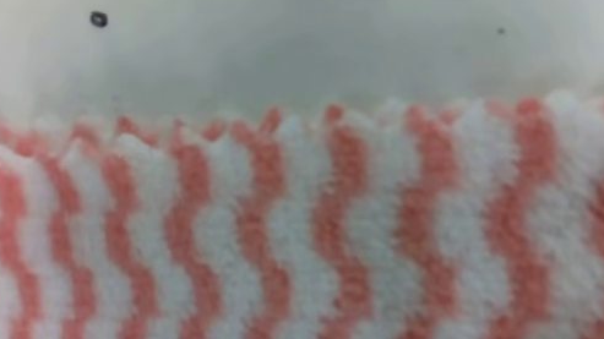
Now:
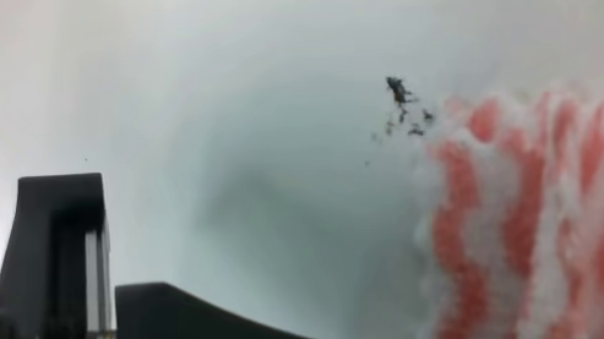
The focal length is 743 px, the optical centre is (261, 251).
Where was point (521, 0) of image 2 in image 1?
out of view
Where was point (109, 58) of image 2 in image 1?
out of view
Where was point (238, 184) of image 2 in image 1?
out of view
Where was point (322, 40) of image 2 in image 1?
out of view
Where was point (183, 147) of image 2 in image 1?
out of view
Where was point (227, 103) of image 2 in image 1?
out of view
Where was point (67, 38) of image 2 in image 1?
out of view
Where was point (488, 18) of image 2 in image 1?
out of view
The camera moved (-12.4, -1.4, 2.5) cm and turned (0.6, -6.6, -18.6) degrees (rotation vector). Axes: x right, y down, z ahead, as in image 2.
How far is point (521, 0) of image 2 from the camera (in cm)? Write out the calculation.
Match in image 1: out of view, so can't triangulate
Estimated depth ≈ 14.3 cm
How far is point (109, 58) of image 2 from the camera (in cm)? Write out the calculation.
Match in image 1: out of view, so can't triangulate
Estimated depth ≈ 19.3 cm
